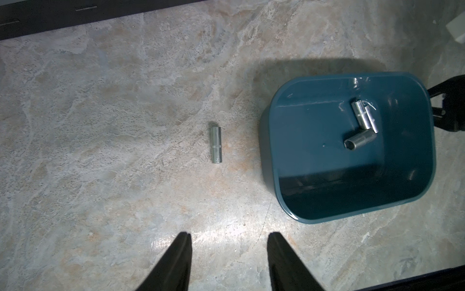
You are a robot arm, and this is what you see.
| left-right and up-down from the tool axis to the thin socket seen at [215, 130] | 20 mm left; 6 mm up |
| the thin socket seen at [215, 130] observed depth | 225 mm |
